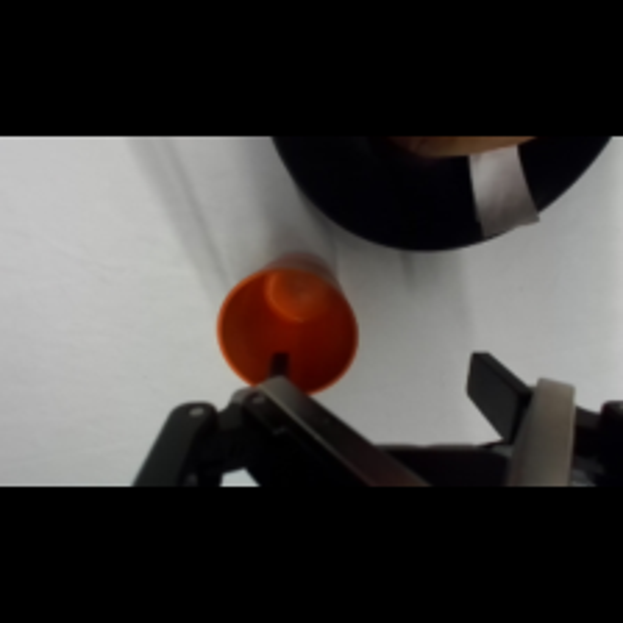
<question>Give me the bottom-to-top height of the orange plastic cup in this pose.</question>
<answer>I'd say 7.7 cm.</answer>
